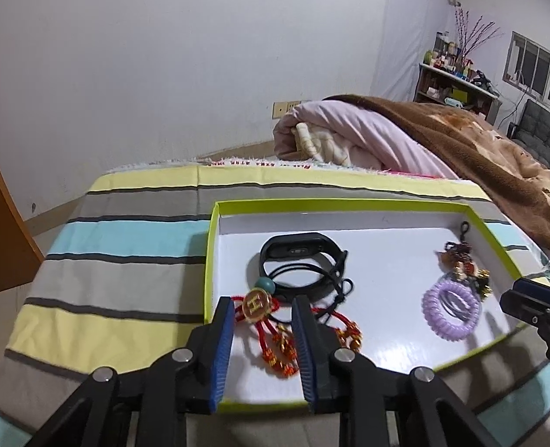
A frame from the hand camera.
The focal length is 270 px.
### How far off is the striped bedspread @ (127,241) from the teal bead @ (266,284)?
5.2 in

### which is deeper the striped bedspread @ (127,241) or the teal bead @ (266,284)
the striped bedspread

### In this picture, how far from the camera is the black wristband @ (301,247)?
7.9 in

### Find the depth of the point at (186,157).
46.0 in

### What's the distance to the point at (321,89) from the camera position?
54.3 in

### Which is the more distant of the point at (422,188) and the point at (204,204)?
the point at (422,188)

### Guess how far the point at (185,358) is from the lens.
2.9 in

